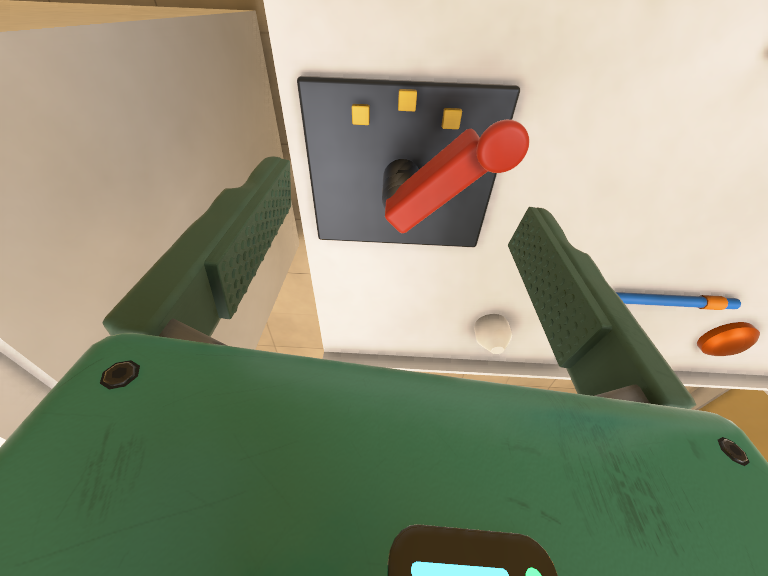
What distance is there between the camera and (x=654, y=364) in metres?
0.079

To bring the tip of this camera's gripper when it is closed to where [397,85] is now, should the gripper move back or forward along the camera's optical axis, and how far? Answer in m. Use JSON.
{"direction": "forward", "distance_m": 0.065}

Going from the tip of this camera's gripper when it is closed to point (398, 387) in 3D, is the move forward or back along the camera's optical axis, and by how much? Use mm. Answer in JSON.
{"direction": "back", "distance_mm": 93}

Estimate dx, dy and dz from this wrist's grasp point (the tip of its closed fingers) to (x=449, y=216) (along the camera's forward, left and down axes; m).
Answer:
(0.129, -0.046, -0.025)

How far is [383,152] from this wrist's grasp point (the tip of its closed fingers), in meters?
0.116

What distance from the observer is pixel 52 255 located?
1.162ft

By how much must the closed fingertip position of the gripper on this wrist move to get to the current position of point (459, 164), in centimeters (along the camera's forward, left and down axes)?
(3.3, -3.1, -3.2)

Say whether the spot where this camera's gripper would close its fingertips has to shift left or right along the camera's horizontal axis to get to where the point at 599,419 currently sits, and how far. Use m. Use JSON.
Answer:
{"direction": "right", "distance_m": 0.024}

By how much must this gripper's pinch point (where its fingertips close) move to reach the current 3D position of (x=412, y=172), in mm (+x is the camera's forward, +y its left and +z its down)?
(85, -10, -47)

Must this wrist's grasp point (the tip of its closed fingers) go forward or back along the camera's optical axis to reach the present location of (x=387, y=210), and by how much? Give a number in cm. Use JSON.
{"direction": "forward", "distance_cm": 5.9}

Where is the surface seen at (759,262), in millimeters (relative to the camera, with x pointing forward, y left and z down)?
(298, -360, -24)

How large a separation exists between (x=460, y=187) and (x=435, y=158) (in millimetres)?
27

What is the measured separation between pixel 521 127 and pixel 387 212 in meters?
0.086

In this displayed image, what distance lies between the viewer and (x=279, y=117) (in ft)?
3.388

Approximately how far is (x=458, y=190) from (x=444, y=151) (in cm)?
2.6

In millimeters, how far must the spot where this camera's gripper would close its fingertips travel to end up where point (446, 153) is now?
67

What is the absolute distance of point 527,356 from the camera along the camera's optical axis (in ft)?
1.368

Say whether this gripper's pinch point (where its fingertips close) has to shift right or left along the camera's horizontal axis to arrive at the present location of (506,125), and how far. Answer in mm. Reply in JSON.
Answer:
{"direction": "right", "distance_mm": 49}

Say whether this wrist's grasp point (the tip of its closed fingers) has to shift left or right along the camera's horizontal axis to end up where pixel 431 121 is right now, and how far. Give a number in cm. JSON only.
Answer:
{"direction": "right", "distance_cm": 2.3}

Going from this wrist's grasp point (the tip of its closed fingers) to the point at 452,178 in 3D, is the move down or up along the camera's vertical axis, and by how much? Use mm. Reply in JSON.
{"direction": "up", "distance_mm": 26}
